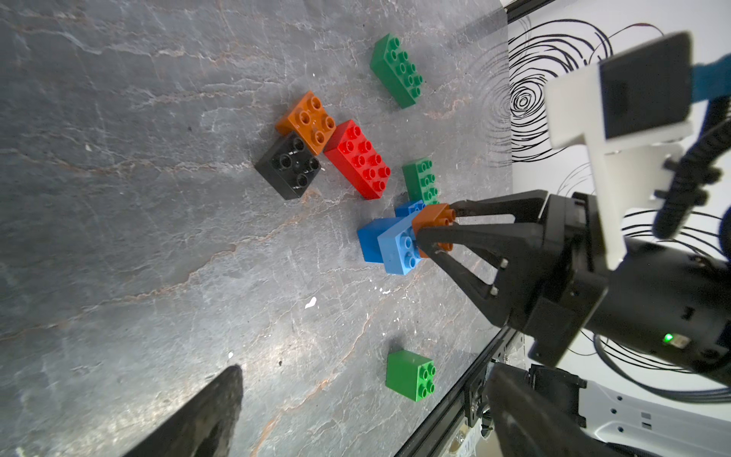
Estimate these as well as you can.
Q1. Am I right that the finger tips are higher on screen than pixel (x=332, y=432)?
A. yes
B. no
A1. A.

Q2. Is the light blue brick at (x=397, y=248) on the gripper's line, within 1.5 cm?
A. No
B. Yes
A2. A.

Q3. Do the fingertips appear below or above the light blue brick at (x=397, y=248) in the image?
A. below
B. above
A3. A.

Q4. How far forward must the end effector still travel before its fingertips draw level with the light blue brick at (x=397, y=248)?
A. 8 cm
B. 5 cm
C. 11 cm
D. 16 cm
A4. C.

